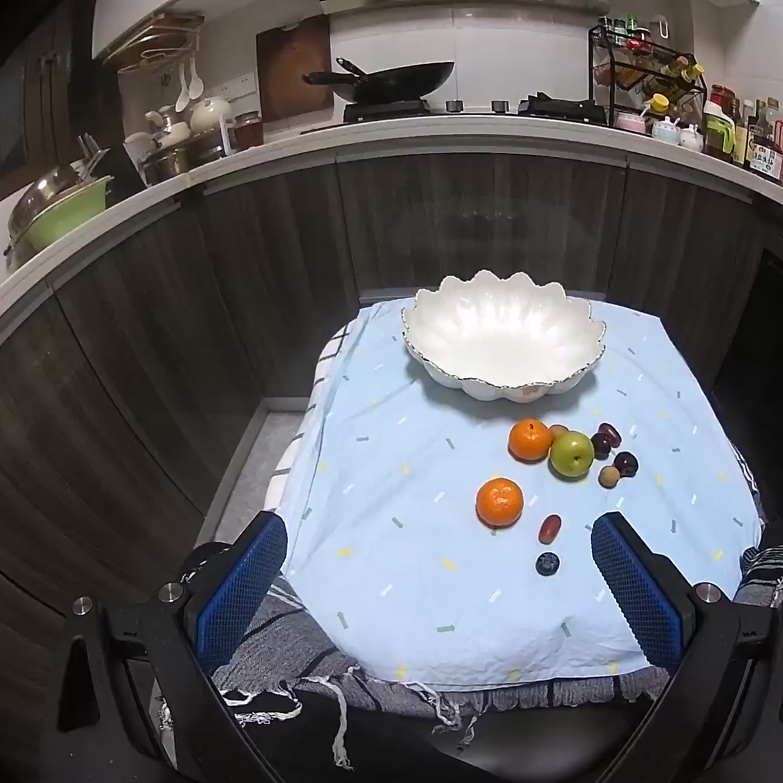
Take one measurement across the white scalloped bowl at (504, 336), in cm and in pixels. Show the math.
Physical size: about 27.4 cm
Edges: (403, 330), (604, 342)
Apparent size = sqrt((604 - 403)^2 + (342 - 330)^2) = 201 px
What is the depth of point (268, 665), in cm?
19.4
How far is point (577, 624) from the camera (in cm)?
26.3
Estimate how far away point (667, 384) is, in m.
0.470
